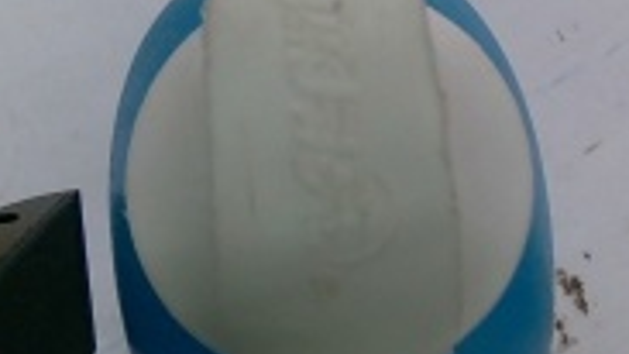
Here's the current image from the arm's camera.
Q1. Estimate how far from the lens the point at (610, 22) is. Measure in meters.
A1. approx. 0.254 m

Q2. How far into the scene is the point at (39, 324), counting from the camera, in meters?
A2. approx. 0.090 m

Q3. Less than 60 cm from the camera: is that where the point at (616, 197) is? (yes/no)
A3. yes

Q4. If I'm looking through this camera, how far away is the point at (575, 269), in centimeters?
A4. approx. 24.3 cm

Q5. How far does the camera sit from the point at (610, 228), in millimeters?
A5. approx. 244 mm

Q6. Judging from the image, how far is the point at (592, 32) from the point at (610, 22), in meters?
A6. approx. 0.007 m

